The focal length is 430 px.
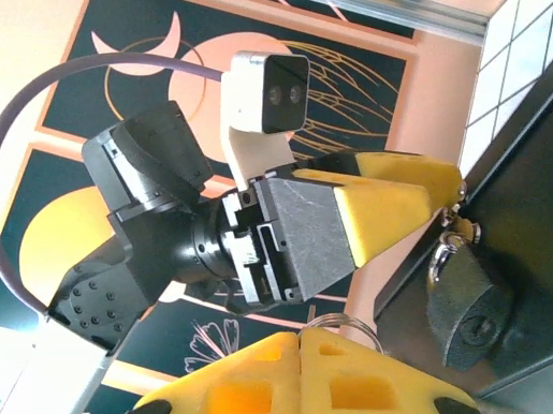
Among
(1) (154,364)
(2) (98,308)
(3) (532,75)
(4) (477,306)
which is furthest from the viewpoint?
(1) (154,364)

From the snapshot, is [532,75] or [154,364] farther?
[154,364]

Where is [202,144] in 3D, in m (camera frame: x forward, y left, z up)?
(0.766, 0.133, 0.113)

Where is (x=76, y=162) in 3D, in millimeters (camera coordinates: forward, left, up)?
(758, 354, 79)

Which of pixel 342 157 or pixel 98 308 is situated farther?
pixel 98 308

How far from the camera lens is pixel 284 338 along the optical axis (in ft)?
0.28

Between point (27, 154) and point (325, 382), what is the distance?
0.83 metres

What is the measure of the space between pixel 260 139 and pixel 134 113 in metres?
0.59

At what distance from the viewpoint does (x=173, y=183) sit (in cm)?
27.2

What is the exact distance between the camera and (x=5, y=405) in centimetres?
33.2

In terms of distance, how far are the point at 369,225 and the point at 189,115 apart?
653mm

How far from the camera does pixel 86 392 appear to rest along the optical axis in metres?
0.32

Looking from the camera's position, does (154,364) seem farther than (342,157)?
Yes

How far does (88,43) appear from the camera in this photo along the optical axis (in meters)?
0.79

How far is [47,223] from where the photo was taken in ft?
2.44

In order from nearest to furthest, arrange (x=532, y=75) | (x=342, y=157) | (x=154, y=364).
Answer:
(x=342, y=157) → (x=532, y=75) → (x=154, y=364)

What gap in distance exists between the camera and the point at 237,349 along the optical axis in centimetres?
72.0

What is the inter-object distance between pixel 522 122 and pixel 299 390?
0.13 metres

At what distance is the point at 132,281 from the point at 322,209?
0.16 meters

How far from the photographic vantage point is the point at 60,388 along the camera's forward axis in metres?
0.32

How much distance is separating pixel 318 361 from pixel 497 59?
69.1 cm

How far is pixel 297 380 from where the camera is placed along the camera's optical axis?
0.07m

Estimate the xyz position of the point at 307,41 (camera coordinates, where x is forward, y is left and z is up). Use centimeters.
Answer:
(78.8, -5.9, 31.2)
